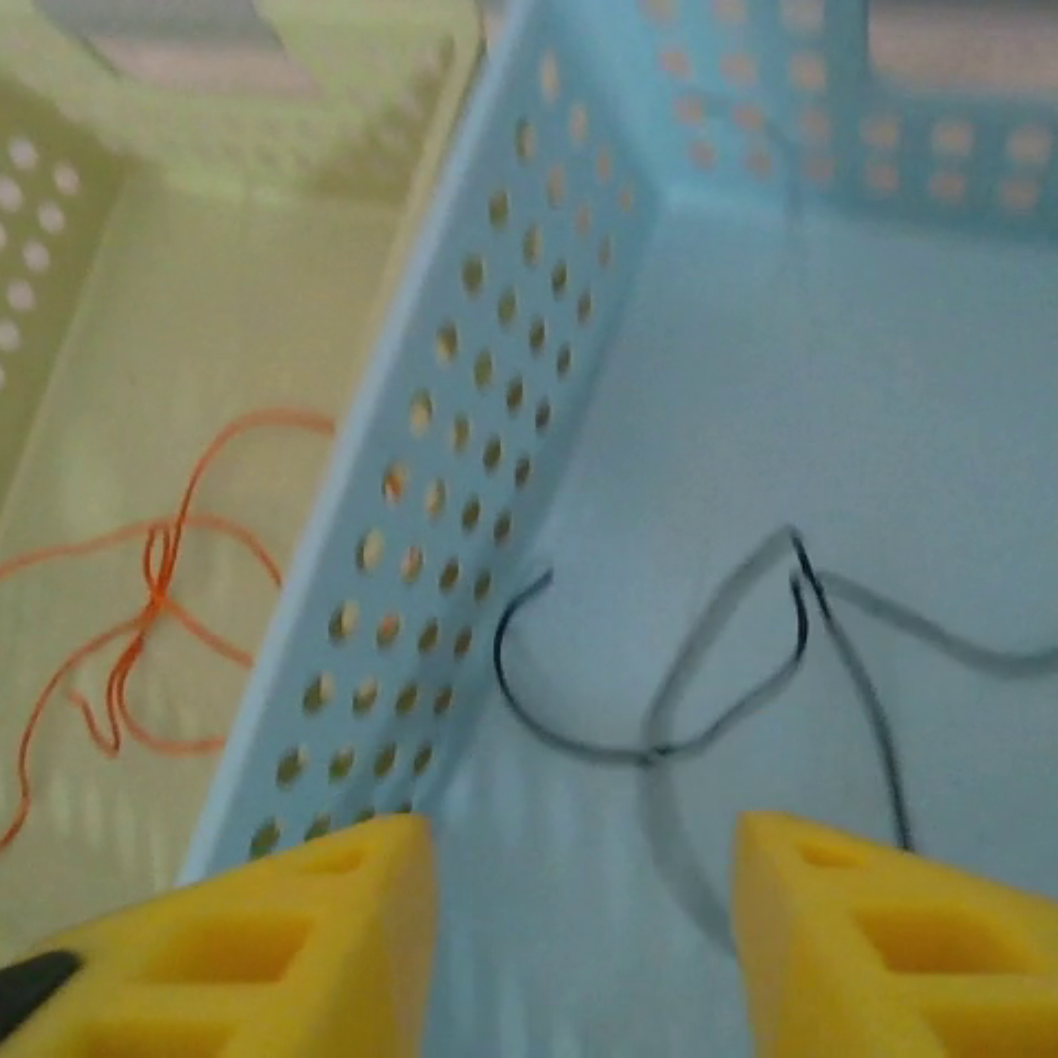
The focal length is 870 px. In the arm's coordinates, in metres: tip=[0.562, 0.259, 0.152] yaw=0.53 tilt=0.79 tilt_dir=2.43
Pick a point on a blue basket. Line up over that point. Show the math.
Blue basket: at (424, 549)
Spot straight below the gripper: (738, 817)
Error right in the image ≈ -0.056 m
Error up in the image ≈ 0.057 m
Image right, in the arm's axes = (cos(yaw), sin(yaw)) = (cos(0.53), sin(0.53)) = (0.863, 0.506)
Image up, in the arm's axes = (-sin(yaw), cos(yaw)) = (-0.506, 0.863)
Move = error right × image right + error up × image up = -0.056 × (0.863, 0.506) + 0.057 × (-0.506, 0.863) = (-0.077, 0.021) m
Goal = tip + move = (0.562, 0.259) + (-0.077, 0.021) = (0.485, 0.280) m
Length of the move = √((-0.077)² + 0.021²) = 0.080 m
Lined up already (within 0.02 m)? 0.080 ≥ 0.02, so no
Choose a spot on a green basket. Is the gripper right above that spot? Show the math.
Green basket: at (5, 265)
Spot straight below the gripper: (738, 817)
Error right in the image ≈ -0.231 m
Error up in the image ≈ 0.178 m
Image right, in the arm's axes = (cos(yaw), sin(yaw)) = (cos(0.53), sin(0.53)) = (0.863, 0.506)
Image up, in the arm's axes = (-sin(yaw), cos(yaw)) = (-0.506, 0.863)
Move = error right × image right + error up × image up = -0.231 × (0.863, 0.506) + 0.178 × (-0.506, 0.863) = (-0.289, 0.037) m
Goal = tip + move = (0.562, 0.259) + (-0.289, 0.037) = (0.273, 0.296) m
Length of the move = √((-0.289)² + 0.037²) = 0.291 m
Lined up (within 0.02 m)? 0.291 ≥ 0.02, so no
